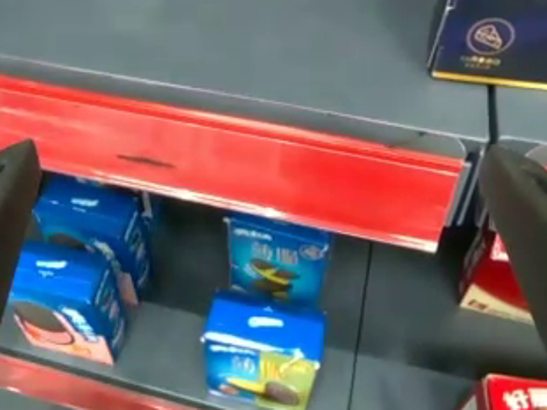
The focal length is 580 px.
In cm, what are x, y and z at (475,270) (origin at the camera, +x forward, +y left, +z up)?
(61.2, -20.5, -6.6)

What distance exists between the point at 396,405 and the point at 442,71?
1.391 feet

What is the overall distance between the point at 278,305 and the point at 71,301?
178 mm

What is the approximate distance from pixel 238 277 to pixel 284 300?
55 millimetres

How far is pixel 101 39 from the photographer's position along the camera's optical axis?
0.258 m

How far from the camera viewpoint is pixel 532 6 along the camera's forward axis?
0.212 m

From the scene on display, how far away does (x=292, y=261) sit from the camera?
573 mm

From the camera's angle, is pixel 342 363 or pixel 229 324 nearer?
pixel 229 324

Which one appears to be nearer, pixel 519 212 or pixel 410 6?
pixel 519 212

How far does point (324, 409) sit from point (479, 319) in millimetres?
194

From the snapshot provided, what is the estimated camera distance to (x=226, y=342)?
0.477 metres

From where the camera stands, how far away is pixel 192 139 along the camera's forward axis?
24.0 cm

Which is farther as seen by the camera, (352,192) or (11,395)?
(11,395)

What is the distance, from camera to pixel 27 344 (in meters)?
0.568

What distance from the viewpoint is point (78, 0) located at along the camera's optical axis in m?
0.277

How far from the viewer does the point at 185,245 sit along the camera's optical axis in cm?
65.9

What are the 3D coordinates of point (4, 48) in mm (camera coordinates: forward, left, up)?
(252, 125, 72)

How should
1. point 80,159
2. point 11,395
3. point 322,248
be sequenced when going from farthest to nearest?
point 11,395 → point 322,248 → point 80,159

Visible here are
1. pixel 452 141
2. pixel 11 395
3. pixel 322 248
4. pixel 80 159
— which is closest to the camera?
pixel 452 141

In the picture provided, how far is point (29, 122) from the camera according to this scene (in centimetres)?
25.1

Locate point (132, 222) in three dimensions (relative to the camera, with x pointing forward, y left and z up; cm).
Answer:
(52.6, 13.1, -1.6)

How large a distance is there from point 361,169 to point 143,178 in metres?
0.097

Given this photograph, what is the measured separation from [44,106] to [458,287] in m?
0.526
